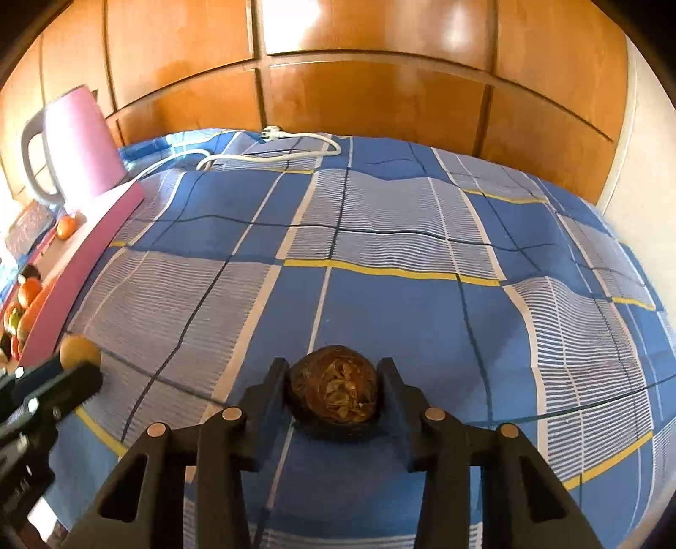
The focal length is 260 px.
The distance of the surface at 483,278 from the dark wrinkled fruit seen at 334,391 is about 141 millimeters.
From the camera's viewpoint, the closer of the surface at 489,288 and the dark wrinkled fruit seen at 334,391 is the dark wrinkled fruit seen at 334,391.
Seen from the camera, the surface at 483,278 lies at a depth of 168 millimeters.
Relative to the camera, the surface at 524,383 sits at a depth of 103 millimeters.
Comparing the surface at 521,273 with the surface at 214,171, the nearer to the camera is the surface at 521,273.
